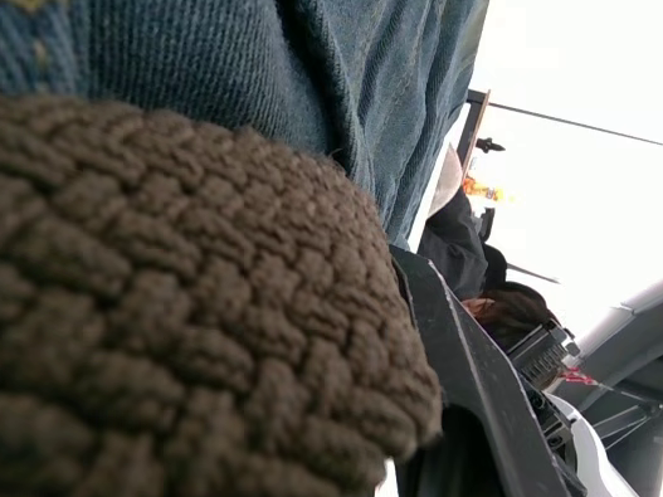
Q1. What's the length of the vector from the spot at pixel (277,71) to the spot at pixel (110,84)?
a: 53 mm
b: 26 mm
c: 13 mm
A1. b

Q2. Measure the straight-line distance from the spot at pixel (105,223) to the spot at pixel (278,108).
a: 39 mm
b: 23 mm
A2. a

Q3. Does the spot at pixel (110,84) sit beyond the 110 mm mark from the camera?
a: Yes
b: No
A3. b

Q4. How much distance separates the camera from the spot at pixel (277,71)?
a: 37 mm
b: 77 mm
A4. b

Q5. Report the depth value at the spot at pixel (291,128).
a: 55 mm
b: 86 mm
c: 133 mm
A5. b

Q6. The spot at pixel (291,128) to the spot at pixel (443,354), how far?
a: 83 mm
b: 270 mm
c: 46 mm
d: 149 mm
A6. c

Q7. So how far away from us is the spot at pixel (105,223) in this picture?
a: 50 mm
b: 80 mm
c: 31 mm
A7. a

